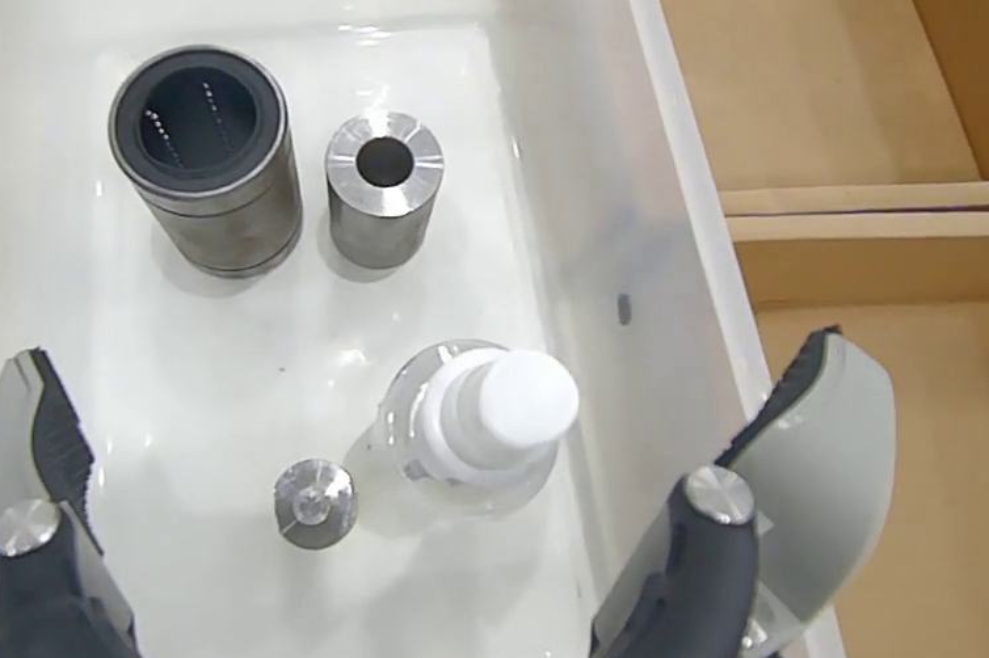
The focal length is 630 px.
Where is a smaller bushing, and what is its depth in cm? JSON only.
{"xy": [381, 189], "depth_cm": 20.1}
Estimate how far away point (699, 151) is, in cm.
15.7
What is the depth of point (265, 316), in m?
0.240
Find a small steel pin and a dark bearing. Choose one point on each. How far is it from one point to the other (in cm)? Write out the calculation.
Small steel pin: pixel (314, 503), depth: about 17.6 cm
Dark bearing: pixel (210, 173), depth: about 17.8 cm
Gap in the image plane: about 9.8 cm
Depth gap = 17.8 - 17.6 = 0.2 cm
Total distance = sqrt(gap in the image plane^2 + depth gap^2) = sqrt(9.8^2 + 0.2^2) = 9.8 cm
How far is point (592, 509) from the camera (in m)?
0.226
